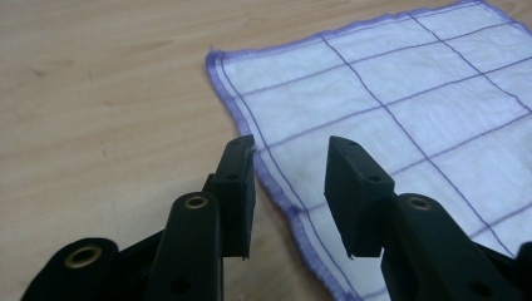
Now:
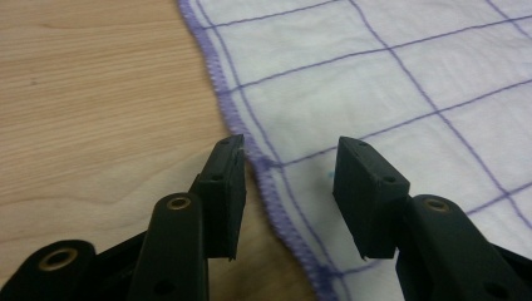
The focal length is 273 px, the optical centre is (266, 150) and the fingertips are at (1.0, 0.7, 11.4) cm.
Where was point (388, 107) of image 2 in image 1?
[387, 157]
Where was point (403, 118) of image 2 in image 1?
[399, 166]
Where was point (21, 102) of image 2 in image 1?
[96, 169]
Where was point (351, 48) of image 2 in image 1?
[353, 108]
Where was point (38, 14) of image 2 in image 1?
[101, 95]
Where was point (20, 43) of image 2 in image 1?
[89, 119]
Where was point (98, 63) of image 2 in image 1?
[152, 133]
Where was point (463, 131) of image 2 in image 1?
[449, 173]
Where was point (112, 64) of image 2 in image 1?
[163, 133]
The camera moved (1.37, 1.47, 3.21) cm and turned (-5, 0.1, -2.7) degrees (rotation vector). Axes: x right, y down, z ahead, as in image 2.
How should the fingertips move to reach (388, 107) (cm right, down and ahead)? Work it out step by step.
Match in image 1: (387, 157)
Lens distortion: small
With the camera's turn undone = (387, 157) rotated by (5, -0.1, 2.7) degrees = (387, 139)
Disparity in y = 139 - 107 = 32 px
Pixels from centre = 139 - 150 = -11 px
Depth = (focal length · move down - pixels from centre · move ahead) / disparity = (273 · 1.47 - (-11) · 3.21) / 32 = (401.31 - (-35.31)) / 32 = 436.62 / 32 = 13.6 cm
Right of the camera = (x - centre x) · depth / focal length = (388 - 266) · 13.6 / 273 = 6.1 cm
Down from the camera = (y - centre y) · depth / focal length = (107 - 150) · 13.6 / 273 = -2.1 cm
From the fingertips = (right, down, depth) - fingertips = (6.1, -2.1, 13.6) - (1.0, 0.7, 11.4) = (5.1, -2.8, 2.2) cm
Between the fingers? no
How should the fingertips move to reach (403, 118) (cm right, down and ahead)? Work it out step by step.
Match in image 1: (399, 166)
Lens distortion: small
With the camera's turn undone = (399, 166) rotated by (5, -0.1, 2.7) degrees = (398, 148)
Disparity in y = 148 - 118 = 30 px
Pixels from centre = 148 - 150 = -2 px
Depth = (focal length · move down - pixels from centre · move ahead) / disparity = (273 · 1.47 - (-2) · 3.21) / 30 = (401.31 - (-6.42)) / 30 = 407.73 / 30 = 13.6 cm
Right of the camera = (x - centre x) · depth / focal length = (403 - 266) · 13.6 / 273 = 6.8 cm
Down from the camera = (y - centre y) · depth / focal length = (118 - 150) · 13.6 / 273 = -1.6 cm
From the fingertips = (right, down, depth) - fingertips = (6.8, -1.6, 13.6) - (1.0, 0.7, 11.4) = (5.8, -2.3, 2.2) cm
Between the fingers? no
